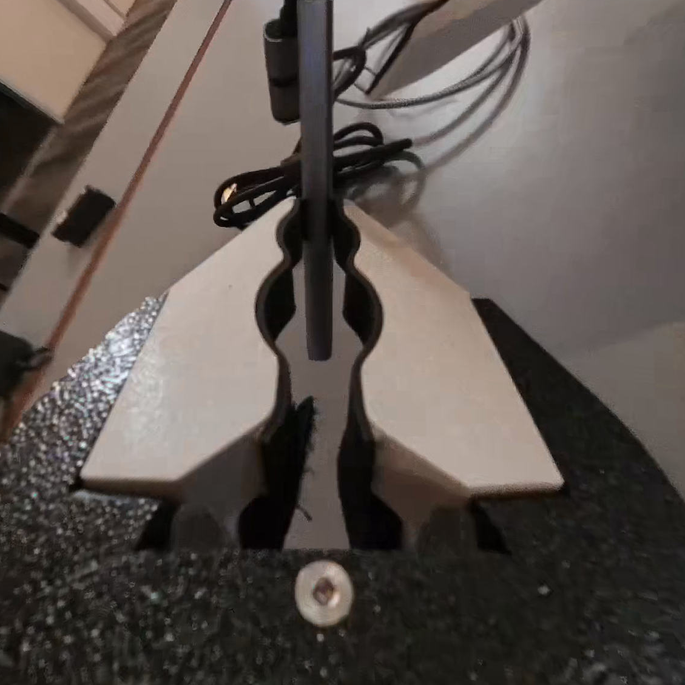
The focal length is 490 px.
Input: Does the spot at pixel (x=41, y=151) lie farther from the camera than the spot at pixel (x=611, y=308)? Return JSON.
Output: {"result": true}
Input: In three-dimensional space, how far apart are the spot at pixel (x=179, y=424) and the spot at pixel (x=409, y=230), in centimeters? Return JSON.
Output: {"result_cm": 18.2}
Input: What margin of depth does the spot at pixel (x=657, y=302) have over the spot at pixel (x=179, y=424), in centimeters? Return JSON.
Output: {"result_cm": 9.1}
Input: How far back from the lens is the spot at pixel (x=178, y=452), in centimeters? Return JSON.
Output: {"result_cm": 7.0}
Input: In terms of depth, which comes first from the camera: the spot at pixel (x=684, y=649) or the spot at pixel (x=409, y=230)? Return JSON.
Output: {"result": "spot at pixel (x=684, y=649)"}
Input: The spot at pixel (x=178, y=452) is how far from the spot at pixel (x=41, y=151), in centimeters? Return JSON.
Output: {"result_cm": 431.5}
